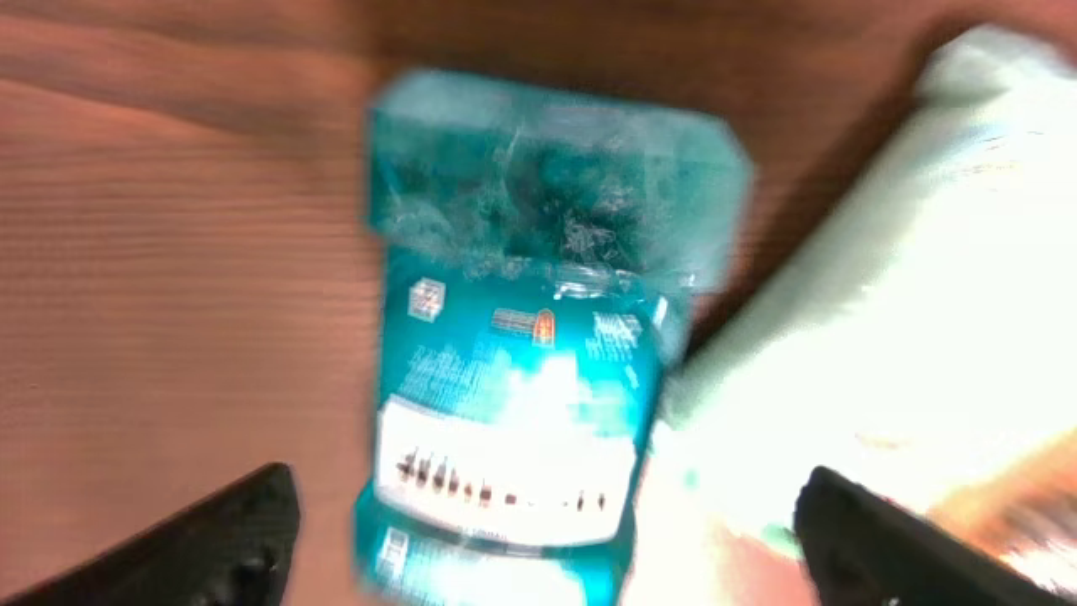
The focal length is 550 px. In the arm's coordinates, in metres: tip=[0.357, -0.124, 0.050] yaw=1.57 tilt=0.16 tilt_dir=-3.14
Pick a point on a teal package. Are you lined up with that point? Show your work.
Teal package: pixel (522, 352)
Going straight down, the gripper lands at: (538, 429)
Gap right in the image: about -0.003 m
Gap up in the image: about 0.018 m
Image right, in the arm's axes = (cos(yaw), sin(yaw)) = (cos(1.57), sin(1.57)) = (0.001, 1.000)
Image up, in the arm's axes = (-sin(yaw), cos(yaw)) = (-1.000, 0.001)
Move = gap right * image right + gap up * image up = -0.003 * (0.001, 1.000) + 0.018 * (-1.000, 0.001) = (-0.018, -0.003) m
New position = tip + move = (0.357, -0.124) + (-0.018, -0.003) = (0.339, -0.127) m
Length of the move = sqrt((-0.018)^2 + (-0.003)^2) = 0.018 m
Lined up (within 0.02 m)? 0.018 < 0.02, so yes
